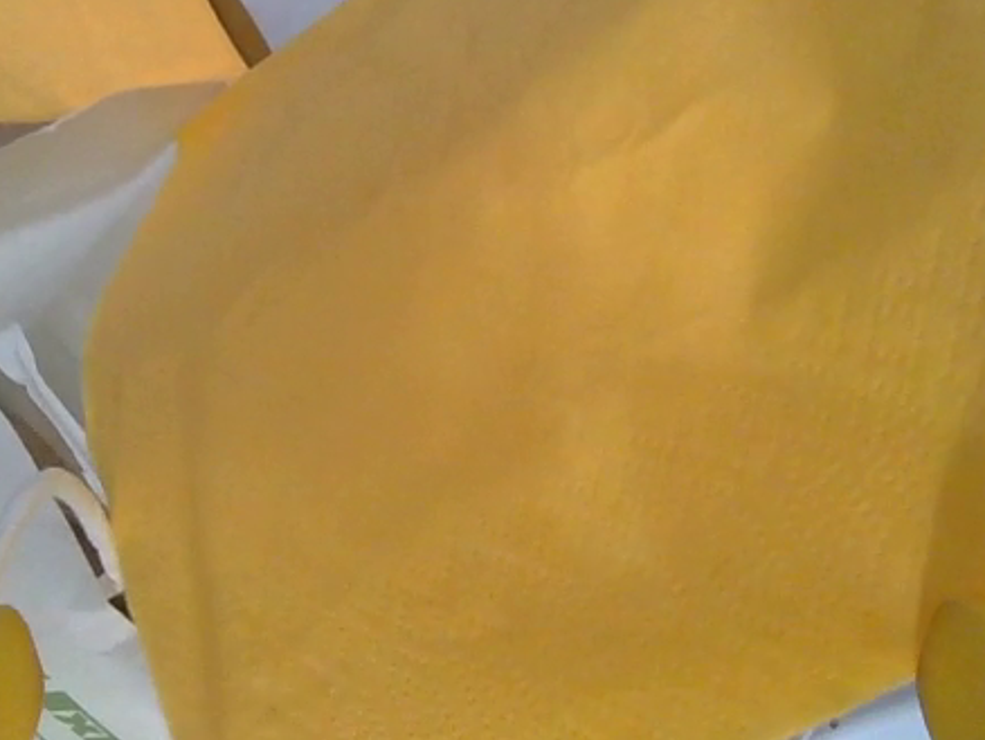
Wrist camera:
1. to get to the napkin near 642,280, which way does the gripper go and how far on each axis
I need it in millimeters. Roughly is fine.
Right by 20 mm, up by 29 mm, forward by 31 mm
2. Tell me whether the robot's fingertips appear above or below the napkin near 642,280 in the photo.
Below
